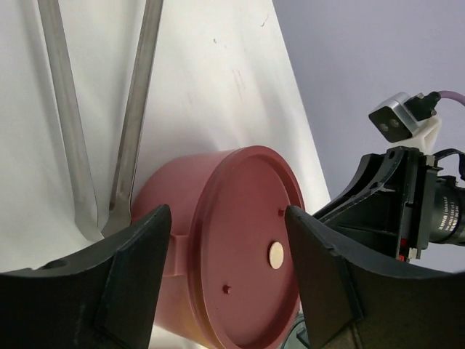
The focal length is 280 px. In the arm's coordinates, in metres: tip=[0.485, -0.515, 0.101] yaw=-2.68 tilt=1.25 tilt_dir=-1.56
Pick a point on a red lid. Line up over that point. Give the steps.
Red lid: at (251, 297)
Going straight down, the gripper lands at: (213, 214)
Offset right in the image: about 0.052 m
Offset up in the image: about -0.056 m
Image right, in the arm's axes = (cos(yaw), sin(yaw)) = (cos(-2.68), sin(-2.68)) = (-0.895, -0.445)
Image up, in the arm's axes = (-sin(yaw), cos(yaw)) = (0.445, -0.895)
Move = offset right * image right + offset up * image up = 0.052 * (-0.895, -0.445) + (-0.056) * (0.445, -0.895) = (-0.071, 0.027) m
Target = tip + move = (0.485, -0.515) + (-0.071, 0.027) = (0.414, -0.488) m
Length of the move = sqrt((-0.071)^2 + 0.027^2) = 0.076 m
Already lined up (within 0.02 m)? 0.076 >= 0.02, so no
